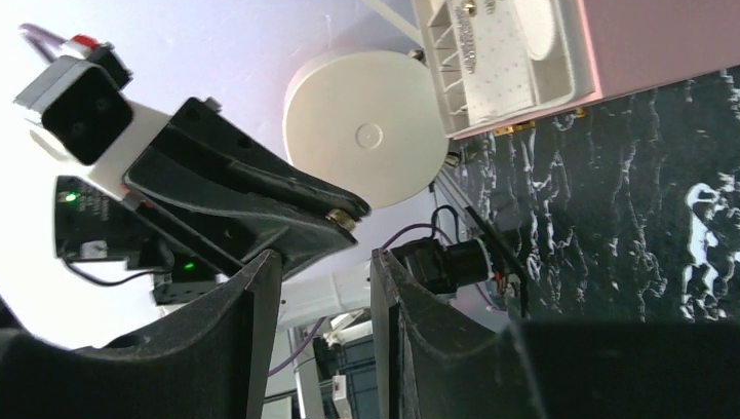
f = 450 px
Q: Point <507, 238> is how far from the camera?
A: 574 mm or so.
Q: Point <593, 109> is how far from the camera?
A: 324 mm or so.
Q: Point <309, 4> is how far from the camera?
A: 737 mm or so.
Q: Point <418, 241> is how far from the camera?
A: 637 mm or so.
Q: Point <573, 317> is how far from the camera?
A: 444 mm or so.
Q: Point <658, 93> is how far from the camera?
A: 260 mm or so.
Q: What's the z-distance of point <463, 186> from the camera?
A: Roughly 711 mm.
